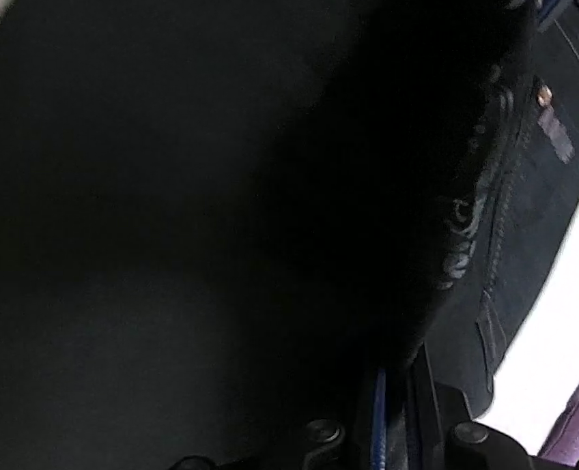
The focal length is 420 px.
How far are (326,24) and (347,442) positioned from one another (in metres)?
0.10

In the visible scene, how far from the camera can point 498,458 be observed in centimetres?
6.0

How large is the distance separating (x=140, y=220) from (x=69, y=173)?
0.02 meters

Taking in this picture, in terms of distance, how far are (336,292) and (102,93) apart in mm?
86

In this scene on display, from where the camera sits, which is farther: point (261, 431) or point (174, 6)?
point (261, 431)

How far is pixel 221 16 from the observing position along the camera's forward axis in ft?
0.30

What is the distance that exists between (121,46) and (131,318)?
0.216ft

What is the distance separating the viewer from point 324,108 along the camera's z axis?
0.11m

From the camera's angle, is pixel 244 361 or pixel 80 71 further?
pixel 244 361

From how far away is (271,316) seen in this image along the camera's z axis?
12.1 centimetres

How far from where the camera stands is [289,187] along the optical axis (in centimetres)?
11.0

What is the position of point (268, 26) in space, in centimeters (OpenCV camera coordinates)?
(-0.8, -5.1, 9.7)

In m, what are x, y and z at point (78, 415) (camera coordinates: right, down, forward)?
(-0.064, 0.049, 0.103)

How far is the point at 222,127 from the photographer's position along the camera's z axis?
9.8 cm

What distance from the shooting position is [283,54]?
0.10 meters

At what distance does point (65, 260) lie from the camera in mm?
91

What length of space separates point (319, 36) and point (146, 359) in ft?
0.32

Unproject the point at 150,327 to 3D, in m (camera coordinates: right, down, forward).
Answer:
(-0.038, 0.024, 0.108)

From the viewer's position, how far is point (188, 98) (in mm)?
93

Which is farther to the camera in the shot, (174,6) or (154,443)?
(154,443)
